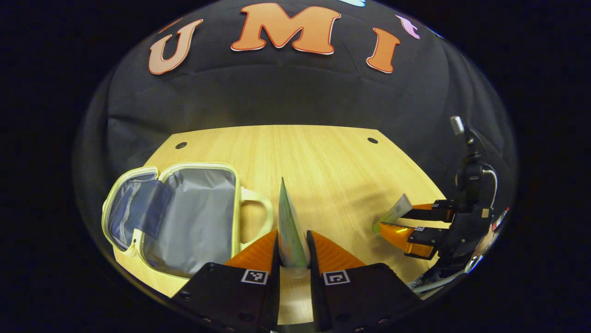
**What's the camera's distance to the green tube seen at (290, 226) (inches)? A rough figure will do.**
I'd say 5 in.

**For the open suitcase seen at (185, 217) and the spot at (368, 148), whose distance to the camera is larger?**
I think the spot at (368, 148).

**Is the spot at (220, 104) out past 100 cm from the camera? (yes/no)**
no

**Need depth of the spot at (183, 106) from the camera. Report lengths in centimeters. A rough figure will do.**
I'd estimate 45 cm.

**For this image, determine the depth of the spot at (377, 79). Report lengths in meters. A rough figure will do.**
It's 0.48 m away.

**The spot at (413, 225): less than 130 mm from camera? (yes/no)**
no

